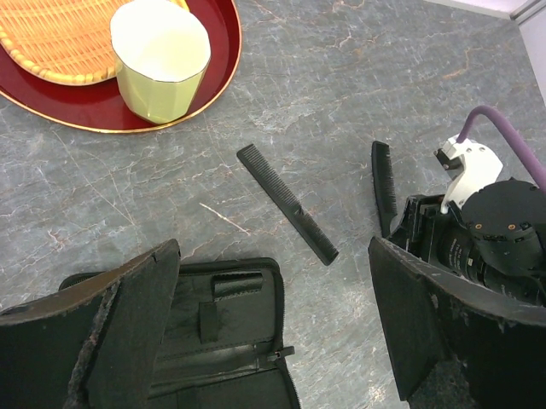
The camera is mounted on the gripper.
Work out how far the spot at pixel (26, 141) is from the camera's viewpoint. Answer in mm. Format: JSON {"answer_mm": 334}
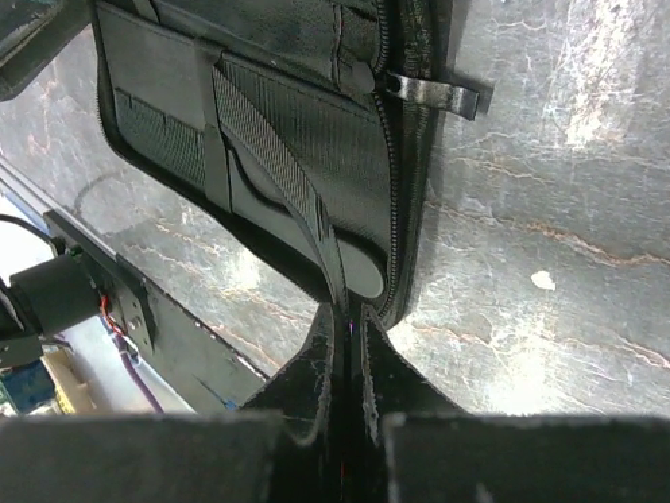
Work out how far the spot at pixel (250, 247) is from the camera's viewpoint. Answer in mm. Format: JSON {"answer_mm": 248}
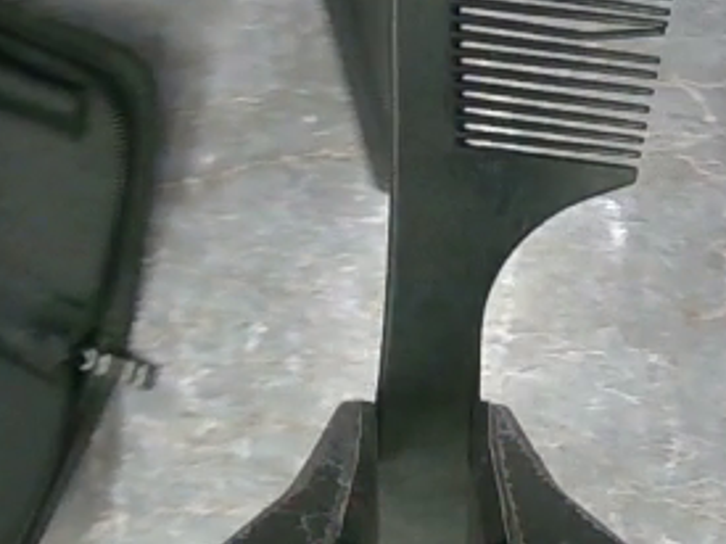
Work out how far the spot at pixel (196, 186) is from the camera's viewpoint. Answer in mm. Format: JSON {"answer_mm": 345}
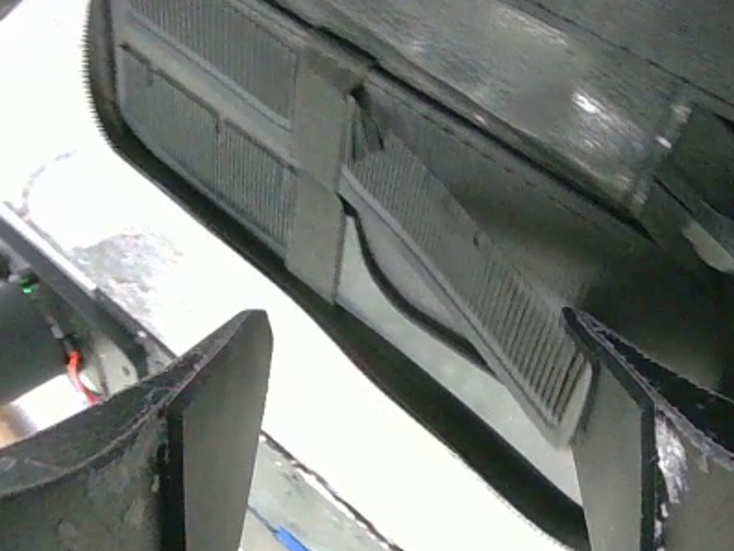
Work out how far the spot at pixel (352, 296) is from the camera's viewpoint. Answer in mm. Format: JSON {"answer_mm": 197}
